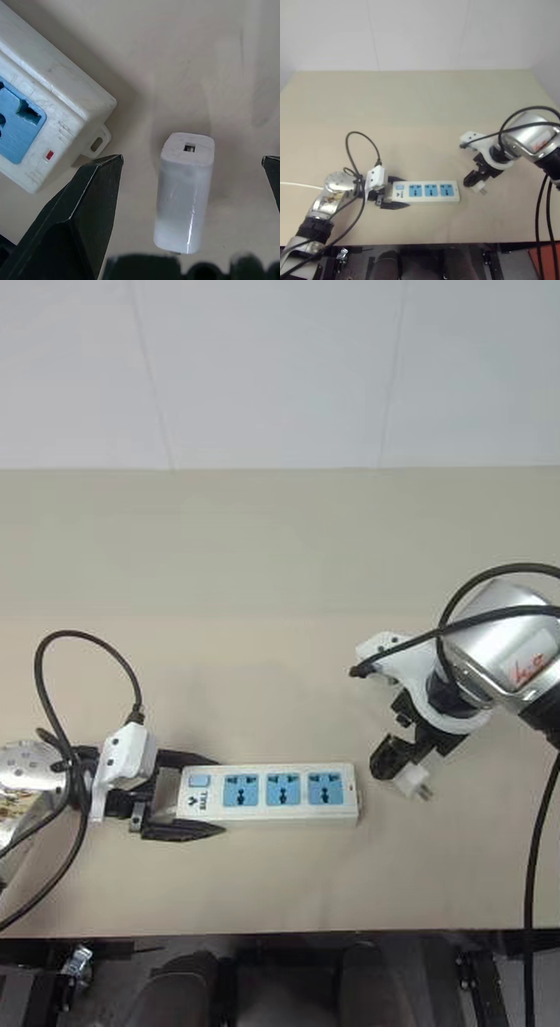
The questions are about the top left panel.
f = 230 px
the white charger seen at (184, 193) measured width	2.1 cm
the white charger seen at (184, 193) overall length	5.3 cm
